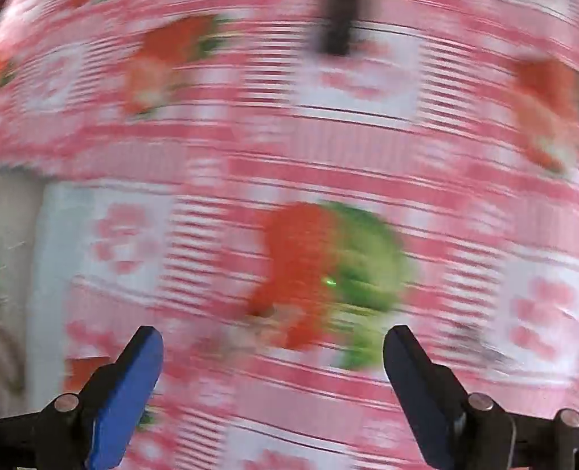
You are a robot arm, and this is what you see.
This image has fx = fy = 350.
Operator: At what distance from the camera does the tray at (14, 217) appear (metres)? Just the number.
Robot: 0.219
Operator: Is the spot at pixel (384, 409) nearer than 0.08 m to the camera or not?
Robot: no
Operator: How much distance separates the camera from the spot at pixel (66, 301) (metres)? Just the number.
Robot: 0.206
